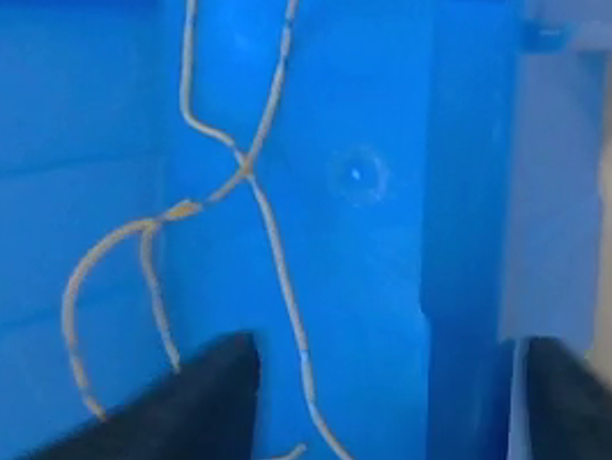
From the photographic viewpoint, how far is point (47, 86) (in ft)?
0.756

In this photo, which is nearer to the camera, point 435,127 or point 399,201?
point 435,127

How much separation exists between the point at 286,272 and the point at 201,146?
43mm

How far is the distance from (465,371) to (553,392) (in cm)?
1.2

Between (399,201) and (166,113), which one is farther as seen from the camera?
(166,113)

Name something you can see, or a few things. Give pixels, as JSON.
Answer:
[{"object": "pale yellow cable", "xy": [242, 159]}]

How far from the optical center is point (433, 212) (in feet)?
0.375

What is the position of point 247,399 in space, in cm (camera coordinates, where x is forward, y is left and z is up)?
(14.0, 0.9, -2.6)

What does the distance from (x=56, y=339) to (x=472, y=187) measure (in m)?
0.158

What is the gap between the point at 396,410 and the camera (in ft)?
0.811

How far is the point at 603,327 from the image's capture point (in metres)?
0.218

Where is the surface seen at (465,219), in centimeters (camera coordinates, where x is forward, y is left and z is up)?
(11.2, -2.0, 0.1)

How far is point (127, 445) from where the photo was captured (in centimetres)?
10.5

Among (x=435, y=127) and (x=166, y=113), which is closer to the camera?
(x=435, y=127)

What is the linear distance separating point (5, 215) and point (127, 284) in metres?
0.047

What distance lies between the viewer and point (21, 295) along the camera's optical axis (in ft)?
0.755

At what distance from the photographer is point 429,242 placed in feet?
0.379

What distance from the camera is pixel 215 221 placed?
0.869 feet
